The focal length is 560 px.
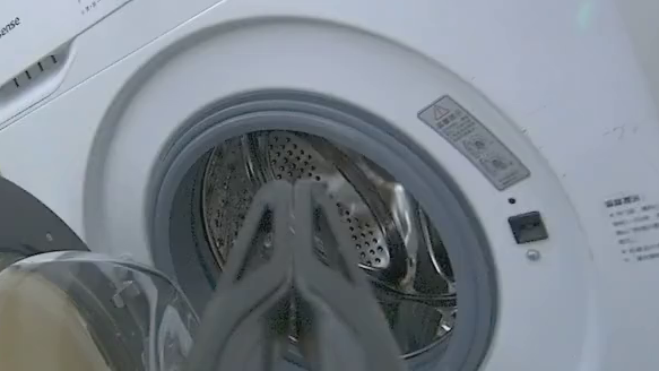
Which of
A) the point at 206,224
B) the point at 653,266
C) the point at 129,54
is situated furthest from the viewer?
the point at 206,224

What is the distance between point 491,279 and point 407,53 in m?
0.184

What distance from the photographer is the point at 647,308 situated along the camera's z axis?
1.257 ft

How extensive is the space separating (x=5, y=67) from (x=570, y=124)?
21.13 inches

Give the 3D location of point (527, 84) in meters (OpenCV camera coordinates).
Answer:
(0.123, -0.063, 0.356)

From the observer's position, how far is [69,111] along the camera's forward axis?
52.3 cm

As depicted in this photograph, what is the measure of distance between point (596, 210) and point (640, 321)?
85 millimetres

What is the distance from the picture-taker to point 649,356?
396 mm

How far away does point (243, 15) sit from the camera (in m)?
0.415

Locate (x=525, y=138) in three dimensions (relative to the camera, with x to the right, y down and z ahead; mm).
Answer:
(131, -32, 383)

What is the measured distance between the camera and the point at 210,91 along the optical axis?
0.471m

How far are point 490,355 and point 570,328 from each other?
2.74 inches

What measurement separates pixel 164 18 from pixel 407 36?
20.5 cm

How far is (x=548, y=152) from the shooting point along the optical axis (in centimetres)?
36.7

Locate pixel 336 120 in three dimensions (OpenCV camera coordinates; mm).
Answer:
(5, -50, 432)

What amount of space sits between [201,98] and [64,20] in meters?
0.156

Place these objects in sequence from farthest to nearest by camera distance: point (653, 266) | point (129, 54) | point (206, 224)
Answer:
1. point (206, 224)
2. point (129, 54)
3. point (653, 266)

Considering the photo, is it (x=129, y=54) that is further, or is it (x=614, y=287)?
(x=129, y=54)

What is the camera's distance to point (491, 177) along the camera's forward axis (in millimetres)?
407

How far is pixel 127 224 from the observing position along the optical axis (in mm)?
578

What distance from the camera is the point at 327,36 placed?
0.410m

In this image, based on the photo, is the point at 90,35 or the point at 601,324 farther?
the point at 90,35

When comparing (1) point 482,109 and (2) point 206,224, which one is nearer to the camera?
(1) point 482,109
